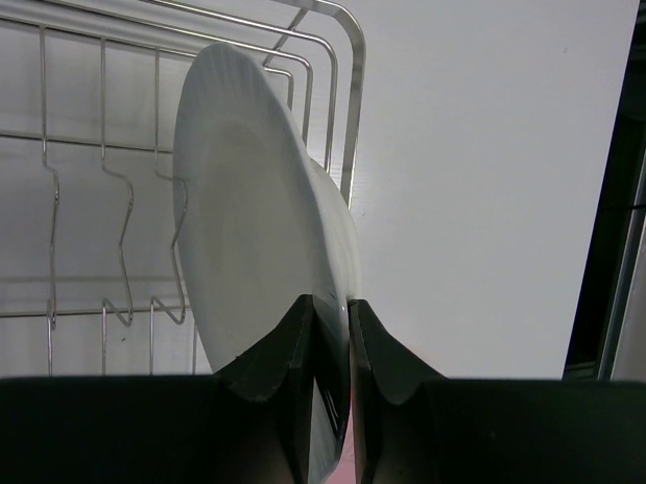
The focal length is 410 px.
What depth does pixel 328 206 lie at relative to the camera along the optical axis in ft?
0.420

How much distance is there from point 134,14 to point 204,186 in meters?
0.146

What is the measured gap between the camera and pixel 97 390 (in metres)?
0.034

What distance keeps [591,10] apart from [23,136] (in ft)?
1.709

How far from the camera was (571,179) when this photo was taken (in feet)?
1.489

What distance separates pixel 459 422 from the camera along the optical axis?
3.1 cm

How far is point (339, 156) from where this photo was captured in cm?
33.9

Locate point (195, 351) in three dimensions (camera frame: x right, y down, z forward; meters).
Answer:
(-0.099, 0.085, 0.321)

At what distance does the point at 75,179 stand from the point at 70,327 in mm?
101

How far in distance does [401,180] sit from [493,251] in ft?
0.462

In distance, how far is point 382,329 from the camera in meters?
0.108

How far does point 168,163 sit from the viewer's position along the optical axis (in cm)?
29.2

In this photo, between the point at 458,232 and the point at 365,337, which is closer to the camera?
the point at 365,337

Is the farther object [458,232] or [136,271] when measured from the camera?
[458,232]

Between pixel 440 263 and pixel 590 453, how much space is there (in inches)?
15.28

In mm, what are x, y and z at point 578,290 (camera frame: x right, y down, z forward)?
(318, 60, 497)

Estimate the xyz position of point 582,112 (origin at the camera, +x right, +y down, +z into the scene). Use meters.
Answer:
(0.286, -0.143, 0.440)

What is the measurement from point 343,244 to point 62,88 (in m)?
0.236

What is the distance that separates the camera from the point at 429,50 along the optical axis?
356 mm

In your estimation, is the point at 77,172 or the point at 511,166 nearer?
the point at 77,172

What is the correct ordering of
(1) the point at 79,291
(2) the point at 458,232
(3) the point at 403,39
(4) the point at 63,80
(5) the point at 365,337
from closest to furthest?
(5) the point at 365,337 → (4) the point at 63,80 → (1) the point at 79,291 → (3) the point at 403,39 → (2) the point at 458,232

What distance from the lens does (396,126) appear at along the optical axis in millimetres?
357

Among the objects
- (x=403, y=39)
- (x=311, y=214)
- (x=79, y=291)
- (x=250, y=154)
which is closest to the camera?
(x=311, y=214)
